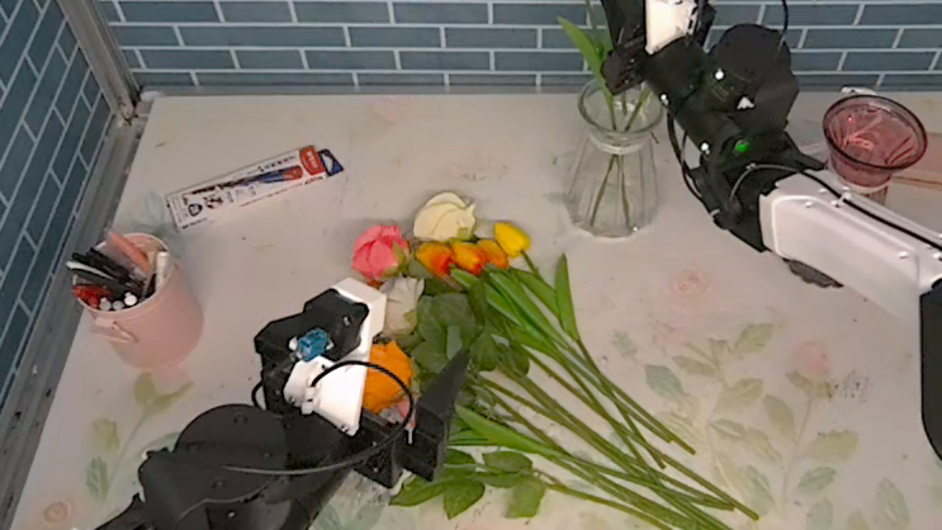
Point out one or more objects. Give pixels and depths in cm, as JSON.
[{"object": "cream rose", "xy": [443, 209], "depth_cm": 105.4}, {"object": "pink rose", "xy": [375, 250], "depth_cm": 99.7}, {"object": "pink pen holder cup", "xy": [137, 296], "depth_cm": 89.6}]
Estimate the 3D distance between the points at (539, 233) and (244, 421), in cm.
61.7
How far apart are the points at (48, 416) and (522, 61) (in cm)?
68.3
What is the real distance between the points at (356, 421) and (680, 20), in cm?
41.0
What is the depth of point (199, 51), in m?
1.232
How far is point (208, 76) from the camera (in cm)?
125.6
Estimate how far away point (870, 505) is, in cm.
89.5
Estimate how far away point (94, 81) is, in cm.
121.3
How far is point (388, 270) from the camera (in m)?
0.996
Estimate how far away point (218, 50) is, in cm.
121.7
